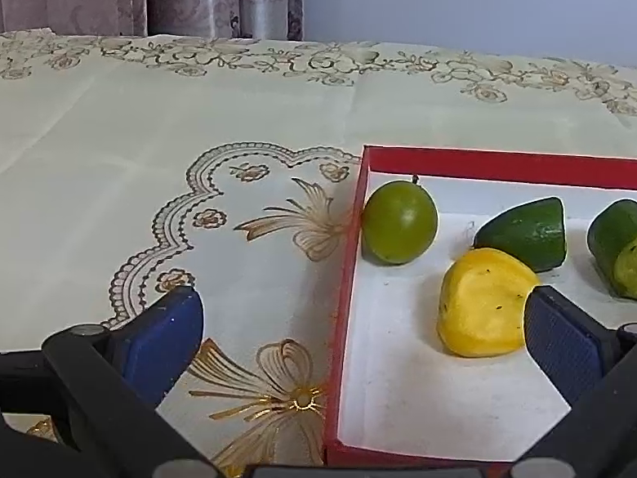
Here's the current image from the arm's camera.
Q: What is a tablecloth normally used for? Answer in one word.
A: Covering
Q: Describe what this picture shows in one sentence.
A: A gripper with dark blue pads reaches over a cream, flower-patterned tablecloth, where a shallow white box with red edges holds a round green fruit, a yellow item and dark green pieces.
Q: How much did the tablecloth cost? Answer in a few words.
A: Can't tell from the photo.
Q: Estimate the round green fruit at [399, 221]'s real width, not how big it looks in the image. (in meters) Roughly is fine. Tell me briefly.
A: I'd estimate 0.03 m.
